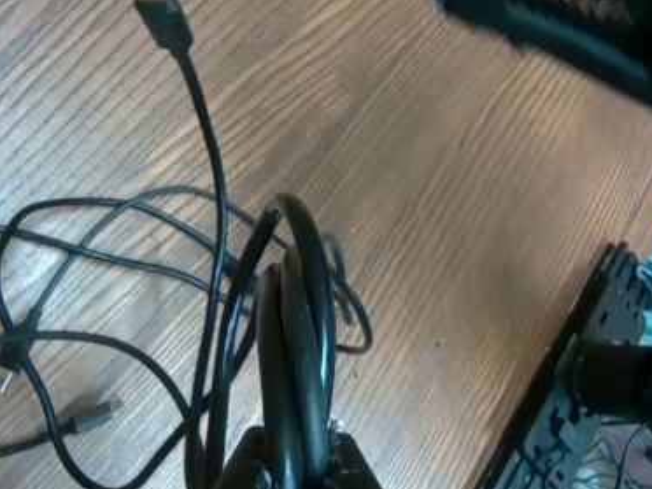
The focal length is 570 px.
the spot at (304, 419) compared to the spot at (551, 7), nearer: The spot at (304, 419).
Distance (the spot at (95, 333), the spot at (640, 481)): 1753 mm.
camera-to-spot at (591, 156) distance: 601 mm.
